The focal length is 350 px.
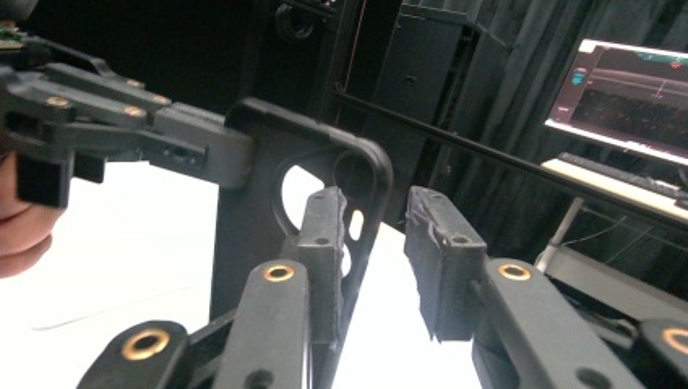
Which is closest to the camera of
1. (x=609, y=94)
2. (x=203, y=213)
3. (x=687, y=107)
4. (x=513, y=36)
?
(x=203, y=213)

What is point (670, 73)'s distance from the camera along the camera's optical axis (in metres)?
1.223

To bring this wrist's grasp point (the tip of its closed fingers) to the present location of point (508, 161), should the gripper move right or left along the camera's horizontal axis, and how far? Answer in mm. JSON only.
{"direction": "right", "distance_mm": 488}

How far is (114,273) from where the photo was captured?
329 mm

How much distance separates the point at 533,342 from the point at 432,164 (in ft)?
5.144

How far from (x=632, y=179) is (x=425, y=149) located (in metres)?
0.747

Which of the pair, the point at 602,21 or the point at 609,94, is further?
the point at 602,21

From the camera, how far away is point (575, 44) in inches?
66.13

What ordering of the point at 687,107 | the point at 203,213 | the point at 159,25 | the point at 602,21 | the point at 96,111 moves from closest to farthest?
1. the point at 96,111
2. the point at 203,213
3. the point at 159,25
4. the point at 687,107
5. the point at 602,21

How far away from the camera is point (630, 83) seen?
1291 millimetres

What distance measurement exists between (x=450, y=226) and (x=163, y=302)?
314 millimetres

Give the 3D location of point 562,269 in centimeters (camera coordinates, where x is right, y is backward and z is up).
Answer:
(96.1, -153.8, -33.3)

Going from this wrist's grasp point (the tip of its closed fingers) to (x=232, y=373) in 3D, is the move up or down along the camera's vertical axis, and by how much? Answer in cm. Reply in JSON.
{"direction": "down", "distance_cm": 1.8}

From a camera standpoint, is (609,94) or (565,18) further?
(565,18)

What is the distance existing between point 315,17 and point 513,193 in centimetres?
140.3

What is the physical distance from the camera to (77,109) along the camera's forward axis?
5.01 inches

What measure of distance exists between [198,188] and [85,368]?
310 millimetres

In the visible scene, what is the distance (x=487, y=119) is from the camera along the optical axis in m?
1.974

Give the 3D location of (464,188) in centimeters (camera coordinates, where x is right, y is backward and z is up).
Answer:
(73.7, -213.7, 3.3)

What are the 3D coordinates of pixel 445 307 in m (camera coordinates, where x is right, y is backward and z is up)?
(0.022, -0.077, -0.025)

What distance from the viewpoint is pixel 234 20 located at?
120.9cm

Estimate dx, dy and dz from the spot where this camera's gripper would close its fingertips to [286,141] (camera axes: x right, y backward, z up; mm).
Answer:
(-33, -35, 29)

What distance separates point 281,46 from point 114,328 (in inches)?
50.37

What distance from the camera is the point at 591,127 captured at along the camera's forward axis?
1.382 meters

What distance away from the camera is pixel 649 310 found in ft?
4.463

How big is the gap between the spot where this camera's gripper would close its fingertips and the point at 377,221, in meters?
0.027

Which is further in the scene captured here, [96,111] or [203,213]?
[203,213]
